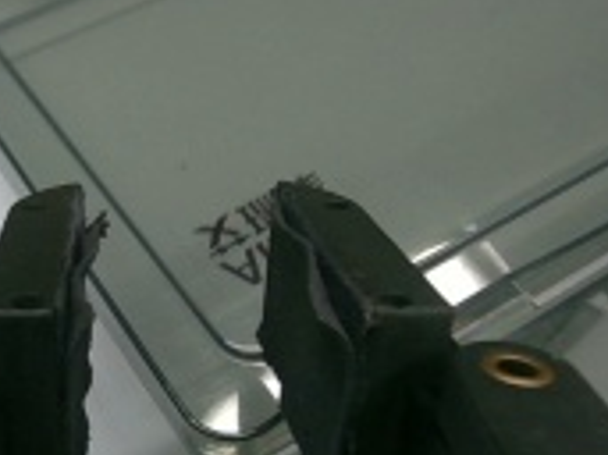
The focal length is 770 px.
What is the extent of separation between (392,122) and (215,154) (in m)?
0.040

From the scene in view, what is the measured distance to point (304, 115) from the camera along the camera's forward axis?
0.575 ft

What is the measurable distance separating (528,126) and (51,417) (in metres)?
0.132

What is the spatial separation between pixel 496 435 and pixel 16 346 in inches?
1.78

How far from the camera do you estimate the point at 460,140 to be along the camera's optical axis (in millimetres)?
175

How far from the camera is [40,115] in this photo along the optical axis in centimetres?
16.5

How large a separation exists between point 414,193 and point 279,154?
2.8cm

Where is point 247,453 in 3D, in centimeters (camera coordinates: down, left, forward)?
(3.8, 0.9, 12.7)

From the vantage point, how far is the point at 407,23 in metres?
0.199

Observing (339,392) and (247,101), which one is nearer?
(339,392)

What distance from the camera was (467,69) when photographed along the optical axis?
7.47 inches

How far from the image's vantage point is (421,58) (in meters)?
0.191

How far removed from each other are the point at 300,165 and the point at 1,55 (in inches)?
2.96

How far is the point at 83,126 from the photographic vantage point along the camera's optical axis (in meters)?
0.165

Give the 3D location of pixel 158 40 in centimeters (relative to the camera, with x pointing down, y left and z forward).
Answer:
(-4.4, 3.5, 18.4)

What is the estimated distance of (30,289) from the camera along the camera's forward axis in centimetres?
7.9

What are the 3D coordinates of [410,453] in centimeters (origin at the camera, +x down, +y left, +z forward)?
(2.3, -1.0, 8.1)

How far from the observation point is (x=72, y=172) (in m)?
0.157
